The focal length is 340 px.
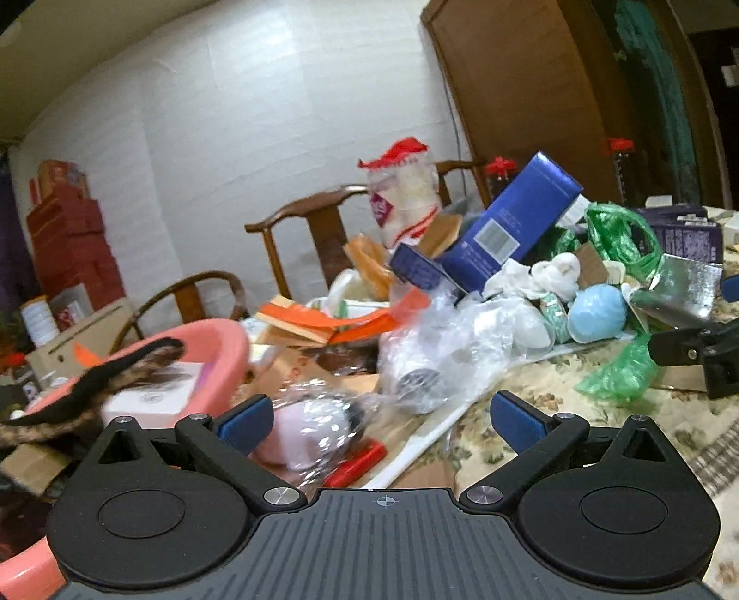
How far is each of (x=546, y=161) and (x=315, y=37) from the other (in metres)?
1.418

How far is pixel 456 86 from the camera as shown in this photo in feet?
4.348

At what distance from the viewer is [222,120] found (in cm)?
118.3

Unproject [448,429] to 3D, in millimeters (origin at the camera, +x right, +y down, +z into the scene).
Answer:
(44, 81, 225)

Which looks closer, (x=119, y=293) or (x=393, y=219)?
(x=393, y=219)

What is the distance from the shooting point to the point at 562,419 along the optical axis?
0.092 metres

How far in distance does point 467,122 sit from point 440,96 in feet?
0.591

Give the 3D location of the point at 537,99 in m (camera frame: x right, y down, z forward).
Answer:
(0.510, -0.706, 0.904)

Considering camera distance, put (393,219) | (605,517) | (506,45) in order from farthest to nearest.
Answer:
(506,45) → (393,219) → (605,517)

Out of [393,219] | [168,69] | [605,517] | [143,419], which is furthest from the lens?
[168,69]

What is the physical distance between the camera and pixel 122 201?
121.7 cm

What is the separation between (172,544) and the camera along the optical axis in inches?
1.57

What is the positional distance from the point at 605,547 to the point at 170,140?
1.704 meters

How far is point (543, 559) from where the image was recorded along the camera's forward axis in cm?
4.1

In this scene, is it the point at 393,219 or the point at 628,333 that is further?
the point at 393,219

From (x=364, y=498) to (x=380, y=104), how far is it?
156.1 cm

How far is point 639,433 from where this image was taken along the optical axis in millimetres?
73

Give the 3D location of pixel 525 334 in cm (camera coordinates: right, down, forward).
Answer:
(11.7, 1.9, 26.7)

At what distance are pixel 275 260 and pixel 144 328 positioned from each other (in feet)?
2.766

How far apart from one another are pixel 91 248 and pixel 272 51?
1.165 metres

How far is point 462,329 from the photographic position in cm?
27.8

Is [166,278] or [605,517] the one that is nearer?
[605,517]

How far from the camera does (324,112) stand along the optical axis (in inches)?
49.39
